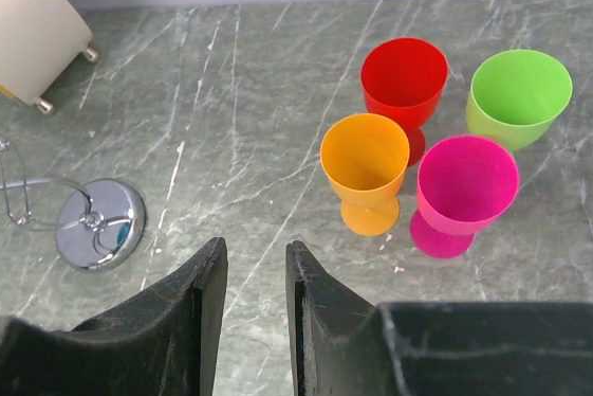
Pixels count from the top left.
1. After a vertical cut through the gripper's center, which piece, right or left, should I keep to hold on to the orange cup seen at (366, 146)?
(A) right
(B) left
A
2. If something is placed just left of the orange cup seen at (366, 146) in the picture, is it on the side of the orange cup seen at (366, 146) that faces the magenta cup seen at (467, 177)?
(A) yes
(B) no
B
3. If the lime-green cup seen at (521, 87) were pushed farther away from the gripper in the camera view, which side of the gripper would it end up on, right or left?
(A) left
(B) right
B
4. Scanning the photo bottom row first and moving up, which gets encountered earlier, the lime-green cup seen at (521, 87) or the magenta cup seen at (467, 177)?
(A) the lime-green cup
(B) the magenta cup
B
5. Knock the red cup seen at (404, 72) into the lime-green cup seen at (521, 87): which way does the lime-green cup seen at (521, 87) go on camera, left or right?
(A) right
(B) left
A
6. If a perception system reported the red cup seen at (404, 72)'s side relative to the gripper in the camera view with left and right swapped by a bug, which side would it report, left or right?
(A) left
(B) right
A
